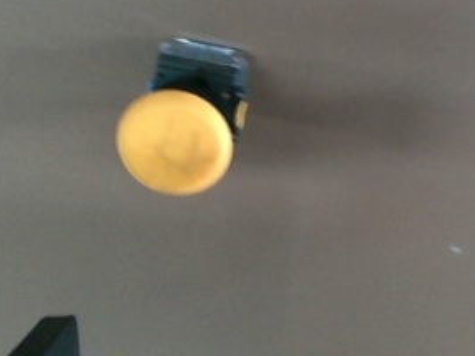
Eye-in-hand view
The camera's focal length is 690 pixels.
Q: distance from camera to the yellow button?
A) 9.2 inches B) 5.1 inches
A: A
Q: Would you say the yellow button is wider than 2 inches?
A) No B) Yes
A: A
